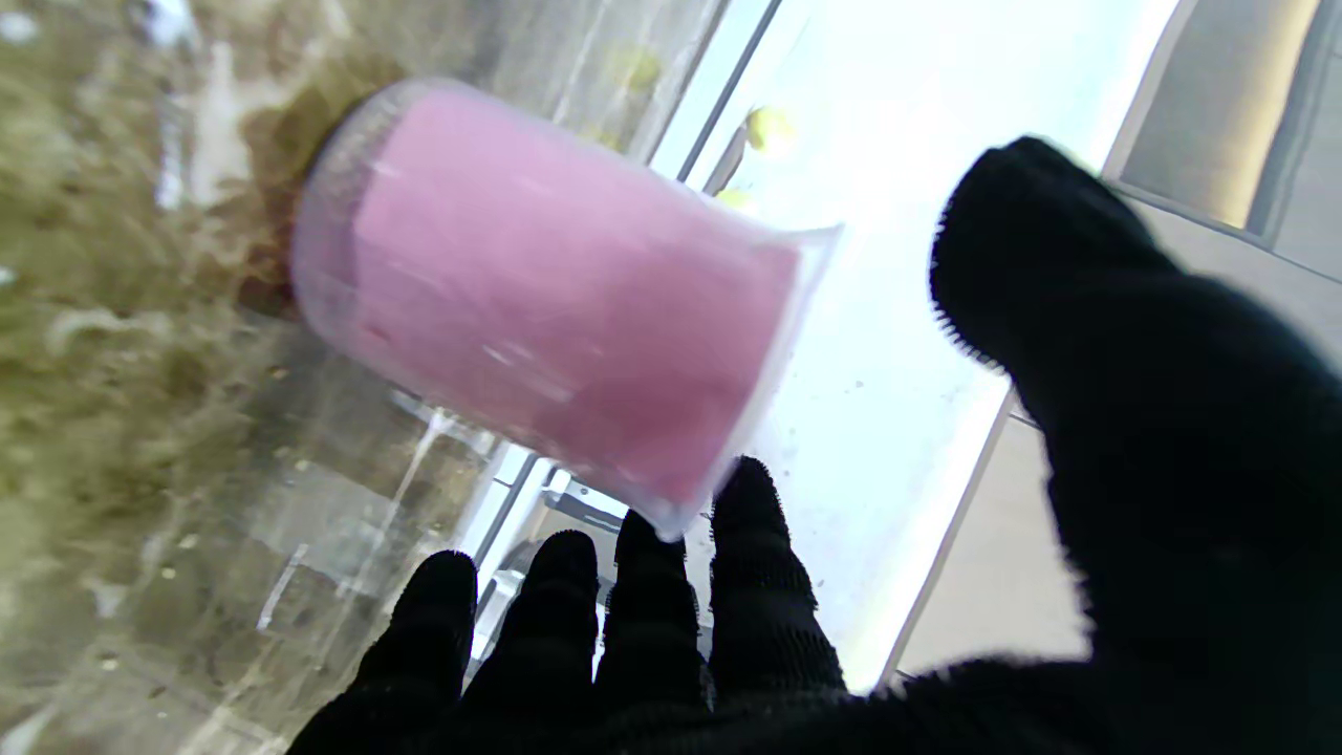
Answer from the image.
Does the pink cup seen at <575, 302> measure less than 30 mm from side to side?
No
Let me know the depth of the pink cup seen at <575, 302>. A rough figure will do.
9 cm from the camera.
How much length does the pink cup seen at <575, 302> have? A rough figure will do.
I'd put the pink cup seen at <575, 302> at 8 cm.
